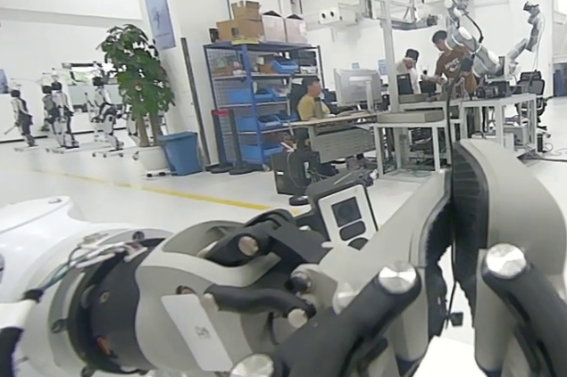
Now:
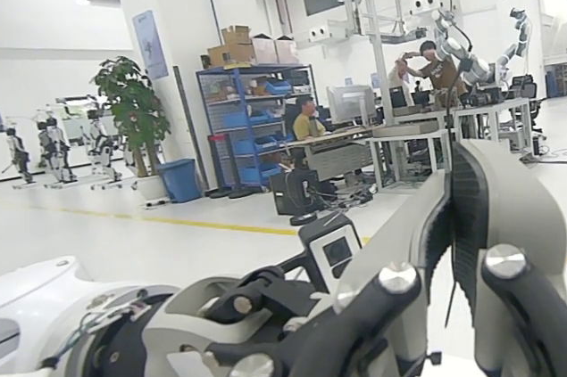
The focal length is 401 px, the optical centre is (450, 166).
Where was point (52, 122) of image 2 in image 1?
[57, 86]
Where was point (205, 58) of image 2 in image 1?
[214, 31]
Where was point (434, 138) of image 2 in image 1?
[438, 127]
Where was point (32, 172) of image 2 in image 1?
[35, 135]
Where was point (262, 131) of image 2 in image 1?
[266, 109]
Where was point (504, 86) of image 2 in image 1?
[512, 81]
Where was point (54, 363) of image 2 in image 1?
[37, 295]
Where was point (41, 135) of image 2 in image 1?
[45, 98]
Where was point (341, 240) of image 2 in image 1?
[351, 200]
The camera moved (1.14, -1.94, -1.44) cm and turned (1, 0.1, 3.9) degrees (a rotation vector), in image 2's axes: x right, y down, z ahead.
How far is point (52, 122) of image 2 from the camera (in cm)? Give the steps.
Same point in image 1: (57, 86)
Lens distortion: small
Without the rotation = (57, 86) rotated by (-1, -0.1, -3.9) degrees = (52, 120)
Parallax in y = 120 - 122 = -2 px, too small to triangulate
Depth ≈ 618.6 cm
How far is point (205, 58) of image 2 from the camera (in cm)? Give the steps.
Same point in image 1: (214, 31)
Lens distortion: small
Without the rotation = (214, 31) rotated by (-1, -0.1, -3.9) degrees = (206, 55)
Parallax in y = 55 - 58 = -3 px, too small to triangulate
Depth ≈ 438.8 cm
